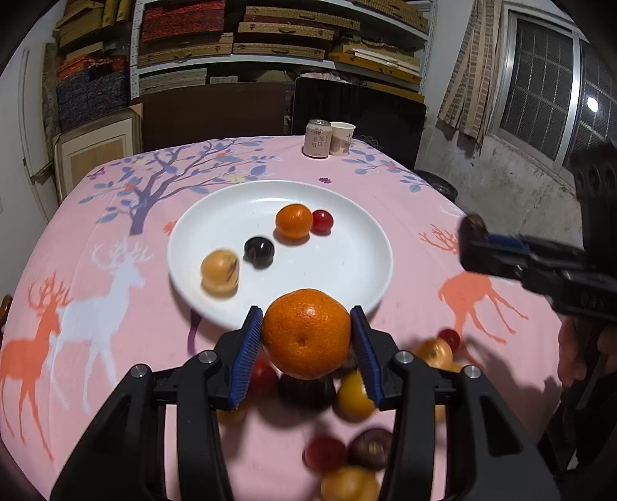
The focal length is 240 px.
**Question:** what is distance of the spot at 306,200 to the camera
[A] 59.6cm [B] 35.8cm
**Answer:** [B] 35.8cm

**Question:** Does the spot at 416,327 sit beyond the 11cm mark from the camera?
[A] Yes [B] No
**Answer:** [A] Yes

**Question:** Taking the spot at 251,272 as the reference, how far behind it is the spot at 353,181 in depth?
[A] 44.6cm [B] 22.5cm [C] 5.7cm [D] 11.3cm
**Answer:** [B] 22.5cm

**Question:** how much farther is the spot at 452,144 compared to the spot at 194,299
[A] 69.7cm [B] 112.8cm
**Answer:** [B] 112.8cm

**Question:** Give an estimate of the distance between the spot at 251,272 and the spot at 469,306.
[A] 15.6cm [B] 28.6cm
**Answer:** [B] 28.6cm

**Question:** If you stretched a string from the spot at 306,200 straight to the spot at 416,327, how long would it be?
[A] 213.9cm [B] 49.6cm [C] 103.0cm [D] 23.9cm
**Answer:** [D] 23.9cm

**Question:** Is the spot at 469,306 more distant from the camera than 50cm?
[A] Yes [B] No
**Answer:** [B] No

